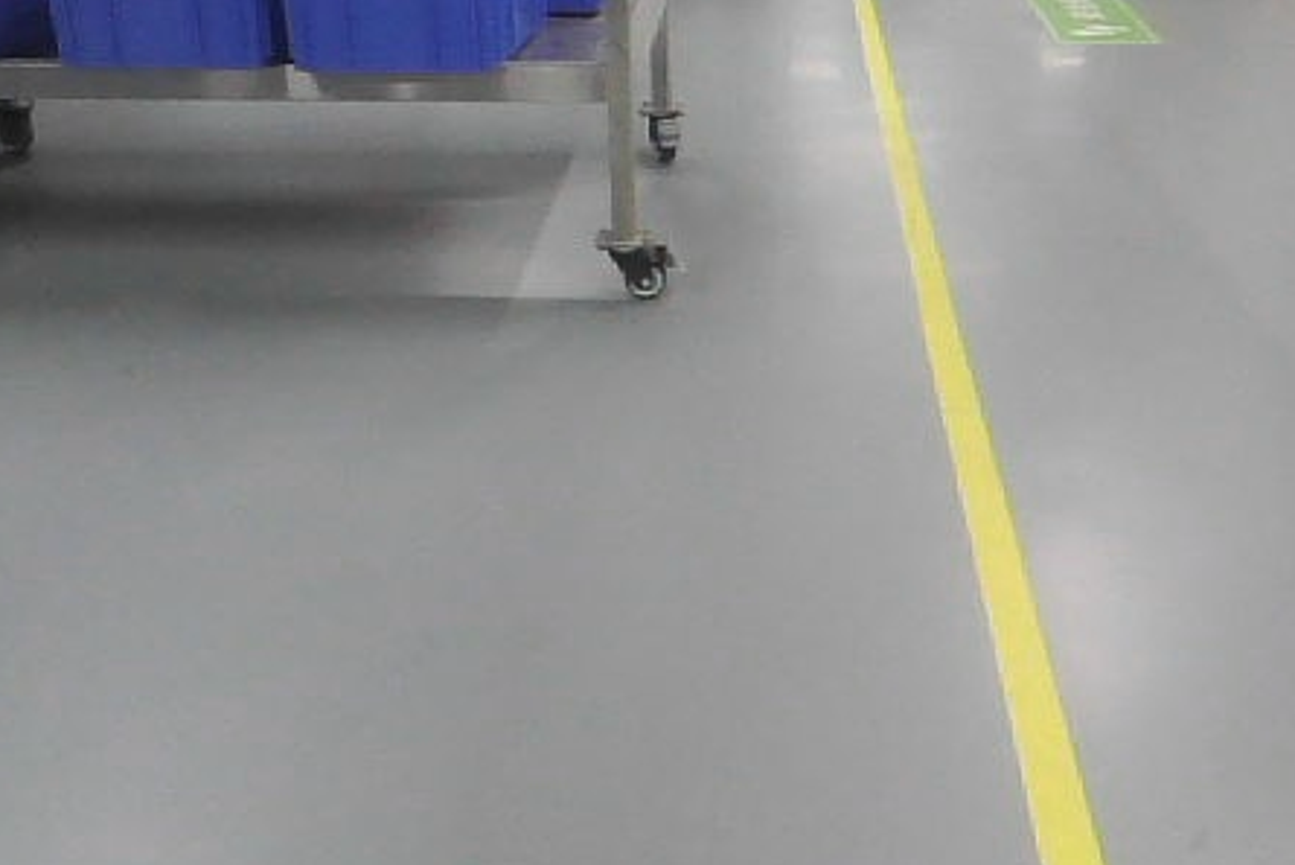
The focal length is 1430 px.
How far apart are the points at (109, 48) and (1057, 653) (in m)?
1.70
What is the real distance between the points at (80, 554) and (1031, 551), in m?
1.15
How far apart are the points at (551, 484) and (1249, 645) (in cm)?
84.7
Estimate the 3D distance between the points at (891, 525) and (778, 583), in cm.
18.9
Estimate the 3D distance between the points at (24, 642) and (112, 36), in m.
1.07
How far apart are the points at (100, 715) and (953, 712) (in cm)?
87.7
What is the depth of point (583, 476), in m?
1.89
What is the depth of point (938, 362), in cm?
212.5
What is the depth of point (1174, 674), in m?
1.49
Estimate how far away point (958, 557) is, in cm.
169.2
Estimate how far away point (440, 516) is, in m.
1.82
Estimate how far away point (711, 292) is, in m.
2.47
